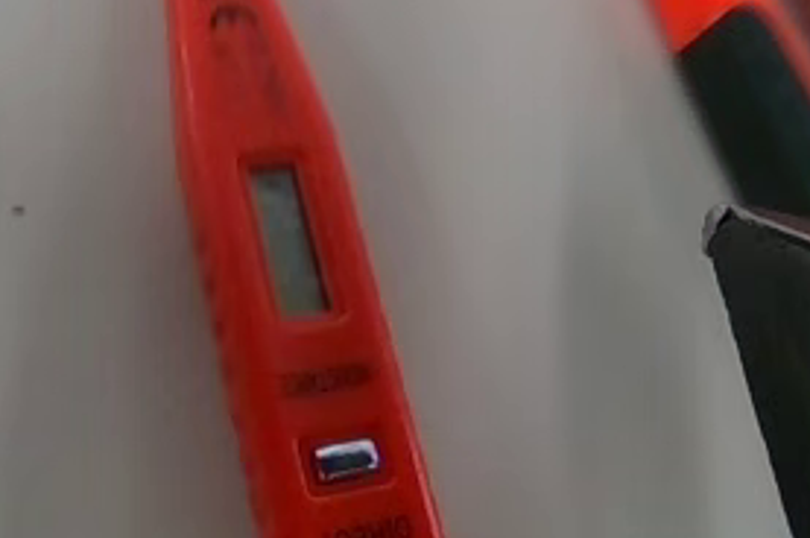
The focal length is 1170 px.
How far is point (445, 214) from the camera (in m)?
0.141
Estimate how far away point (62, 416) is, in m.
0.121
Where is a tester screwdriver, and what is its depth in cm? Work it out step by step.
Location: (282, 229)
Edges: (190, 225), (349, 183)
Span in pixels = sqrt((349 - 190)^2 + (225 - 183)^2) = 164 px
Real span: about 1.8 cm
Distance = focal length * real span / span in pixels = 1170 * 1.8 / 164 = 12.8 cm
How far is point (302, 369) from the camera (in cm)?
11.7
